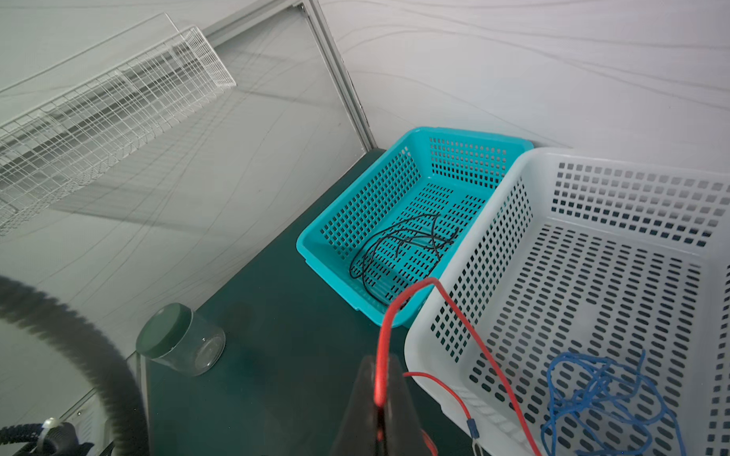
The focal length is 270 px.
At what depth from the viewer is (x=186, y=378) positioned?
0.53 meters

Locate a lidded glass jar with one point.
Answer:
(179,339)

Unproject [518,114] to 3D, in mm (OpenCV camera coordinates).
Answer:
(251, -173, 415)

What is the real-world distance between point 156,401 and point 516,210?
0.69 meters

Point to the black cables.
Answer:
(398, 248)

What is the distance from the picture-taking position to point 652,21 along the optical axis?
24.5cm

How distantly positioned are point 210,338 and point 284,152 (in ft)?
1.36

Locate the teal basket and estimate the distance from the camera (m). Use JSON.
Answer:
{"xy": [472, 136], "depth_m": 0.466}

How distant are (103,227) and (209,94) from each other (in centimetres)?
30.7

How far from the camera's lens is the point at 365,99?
706 millimetres

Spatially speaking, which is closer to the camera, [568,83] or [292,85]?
[568,83]

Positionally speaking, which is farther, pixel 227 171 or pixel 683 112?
pixel 227 171

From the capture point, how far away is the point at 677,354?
26.1 centimetres

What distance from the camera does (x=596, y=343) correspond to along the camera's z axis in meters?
0.29

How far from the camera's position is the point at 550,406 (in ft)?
0.85

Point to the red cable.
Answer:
(385, 322)

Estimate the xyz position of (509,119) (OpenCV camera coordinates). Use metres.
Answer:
(0.246, -0.173, 0.434)

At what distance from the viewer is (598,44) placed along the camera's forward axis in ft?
0.94

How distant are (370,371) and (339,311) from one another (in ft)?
1.33

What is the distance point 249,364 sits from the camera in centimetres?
48.5

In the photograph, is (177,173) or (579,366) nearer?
(579,366)
